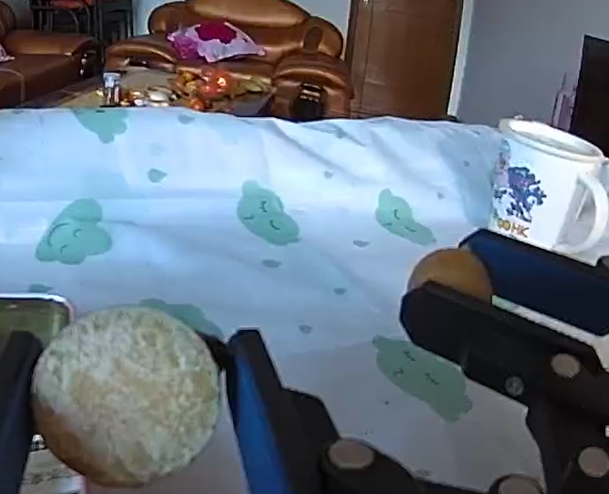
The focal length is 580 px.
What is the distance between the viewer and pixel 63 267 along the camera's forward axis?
0.32 metres

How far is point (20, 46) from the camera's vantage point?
2.98 m

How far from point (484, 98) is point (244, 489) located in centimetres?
404.4

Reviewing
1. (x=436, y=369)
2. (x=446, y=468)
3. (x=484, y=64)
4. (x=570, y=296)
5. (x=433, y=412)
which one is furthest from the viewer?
(x=484, y=64)

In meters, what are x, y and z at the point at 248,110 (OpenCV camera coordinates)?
(-0.204, -0.514, 2.143)

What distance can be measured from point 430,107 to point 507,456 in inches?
172.73

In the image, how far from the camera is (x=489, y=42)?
3.77m

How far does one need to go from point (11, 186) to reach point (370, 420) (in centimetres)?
27.7

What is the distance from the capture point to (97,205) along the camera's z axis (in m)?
0.38

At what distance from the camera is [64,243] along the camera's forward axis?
1.134 ft

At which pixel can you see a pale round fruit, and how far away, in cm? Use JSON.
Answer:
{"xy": [126, 404], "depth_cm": 9.4}

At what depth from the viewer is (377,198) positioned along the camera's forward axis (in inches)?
19.16

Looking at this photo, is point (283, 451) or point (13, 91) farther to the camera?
point (13, 91)

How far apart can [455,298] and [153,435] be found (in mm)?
81

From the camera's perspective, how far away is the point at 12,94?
2381 mm

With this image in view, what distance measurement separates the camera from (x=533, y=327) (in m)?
0.13

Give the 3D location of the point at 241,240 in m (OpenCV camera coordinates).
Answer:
(-0.043, -0.004, 0.399)

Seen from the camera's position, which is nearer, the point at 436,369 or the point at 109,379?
the point at 109,379
